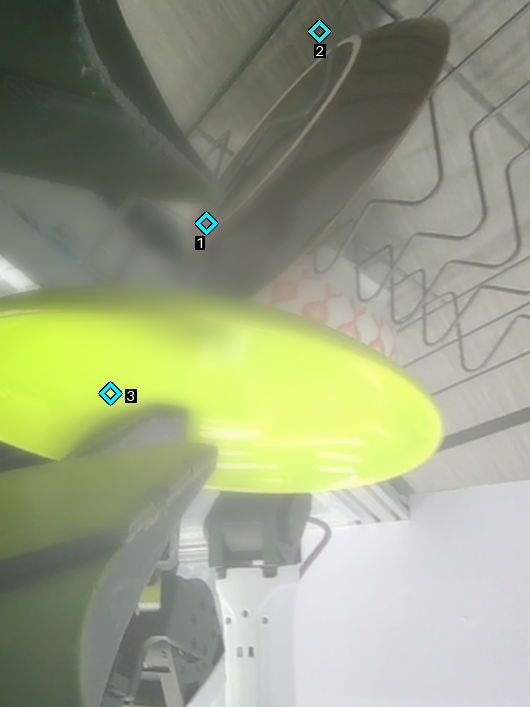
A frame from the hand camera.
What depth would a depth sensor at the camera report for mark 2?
27 centimeters

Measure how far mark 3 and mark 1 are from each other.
8 centimeters

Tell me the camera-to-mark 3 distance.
19 centimeters

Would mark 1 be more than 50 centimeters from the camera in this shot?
No

